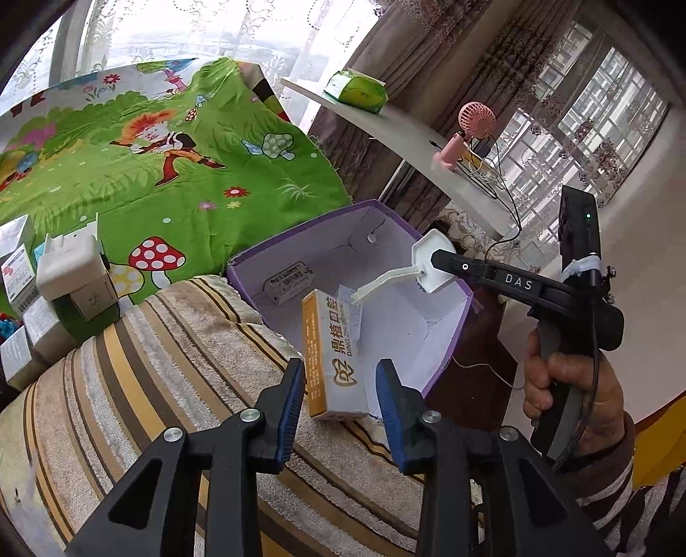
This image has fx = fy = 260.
Query: Depth reading at point (254, 221), in cm? Roughly is fine.
Result: 30
Query: What's the camera's distance to point (347, 447), in cm? Roughly is fine.
Result: 13
Query: In terms of depth, which comes first from the camera: point (497, 418) or point (399, 408)?
Result: point (399, 408)
